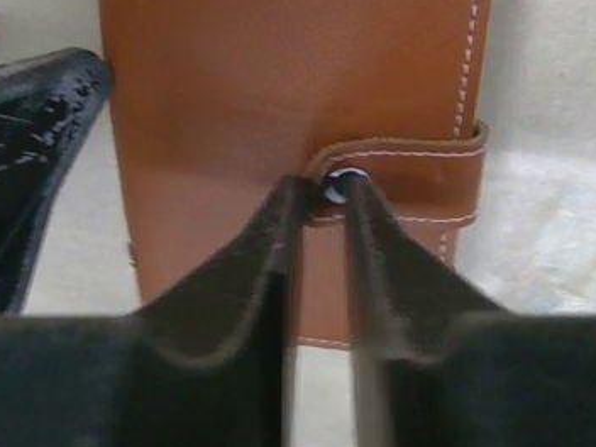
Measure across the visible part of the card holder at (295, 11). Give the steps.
Actual size ≈ 7.8 cm
Opposite edges: (112, 97), (482, 54)
Size in the image = √((482 - 112)² + (97 - 54)²) = 372 px
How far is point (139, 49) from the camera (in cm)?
15.1
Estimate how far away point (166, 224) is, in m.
0.171
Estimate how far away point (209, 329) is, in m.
0.077
